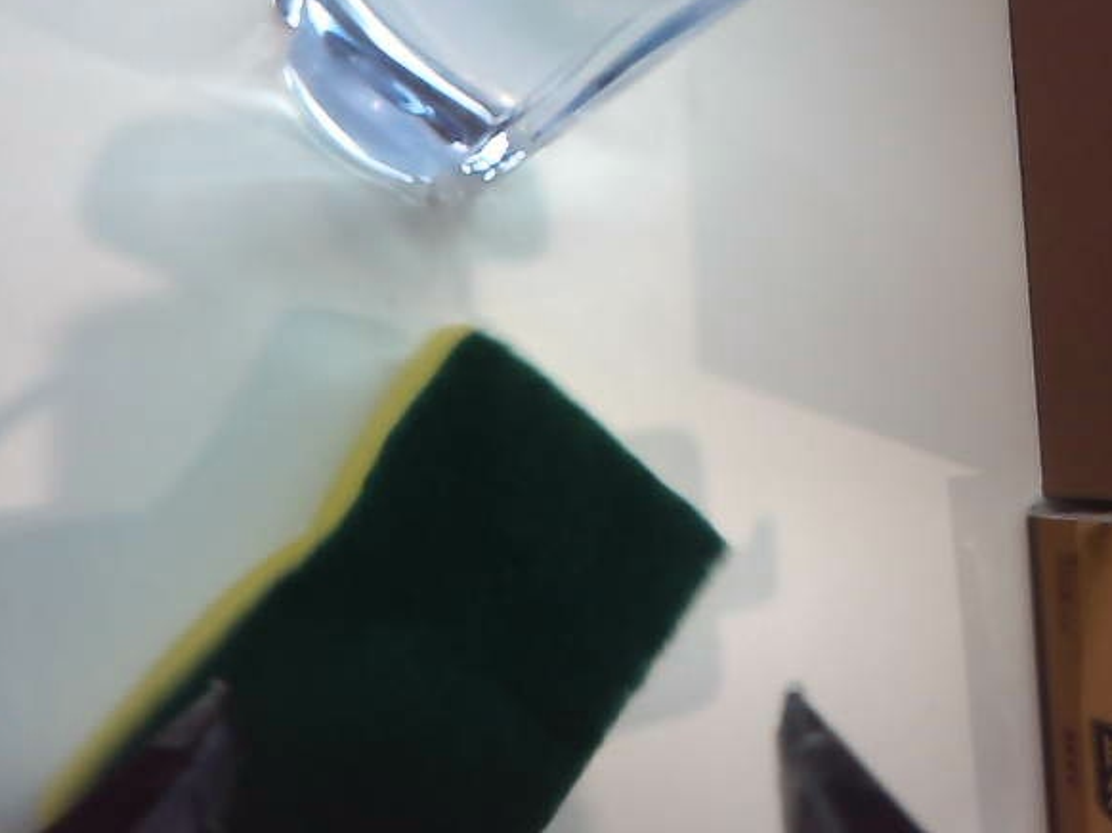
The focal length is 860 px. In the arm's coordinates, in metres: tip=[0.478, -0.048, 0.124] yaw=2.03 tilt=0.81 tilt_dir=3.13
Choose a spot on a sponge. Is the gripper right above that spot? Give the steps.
Sponge: pixel (461, 585)
Spot straight below the gripper: (358, 645)
Gap right in the picture ~ 0.020 m
Gap up in the picture ~ 0.011 m
Picture right, in the arm's axes = (cos(yaw), sin(yaw)) = (cos(2.03), sin(2.03)) = (-0.443, 0.896)
Picture up, in the arm's axes = (-sin(yaw), cos(yaw)) = (-0.896, -0.443)
Move = gap right * picture right + gap up * picture up = 0.020 * (-0.443, 0.896) + 0.011 * (-0.896, -0.443) = (-0.019, 0.013) m
New position = tip + move = (0.478, -0.048) + (-0.019, 0.013) = (0.459, -0.035) m
Distance to move = sqrt((-0.019)**2 + 0.013**2) = 0.023 m
Lined up (within 0.02 m)? 0.023 >= 0.02, so no
